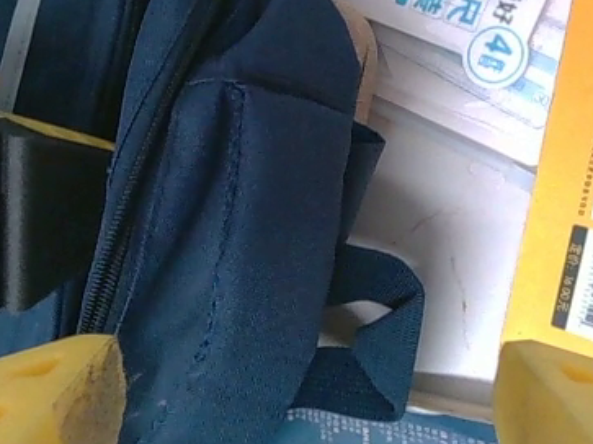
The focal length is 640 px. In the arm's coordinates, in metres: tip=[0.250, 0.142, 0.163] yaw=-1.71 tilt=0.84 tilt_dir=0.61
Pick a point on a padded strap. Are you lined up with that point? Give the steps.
Padded strap: at (363, 382)
Going straight down, the gripper lands at: (566, 285)
Error right in the image ≈ -0.073 m
Error up in the image ≈ -0.041 m
Image right, in the arm's axes = (cos(yaw), sin(yaw)) = (cos(-1.71), sin(-1.71)) = (-0.139, -0.990)
Image up, in the arm's axes = (-sin(yaw), cos(yaw)) = (0.990, -0.139)
Move = error right × image right + error up × image up = -0.073 × (-0.139, -0.990) + (-0.041) × (0.990, -0.139) = (-0.030, 0.078) m
Goal = tip + move = (0.250, 0.142) + (-0.030, 0.078) = (0.220, 0.220) m
Length of the move = √((-0.030)² + 0.078²) = 0.084 m
Lined up (within 0.02 m)? 0.084 ≥ 0.02, so no
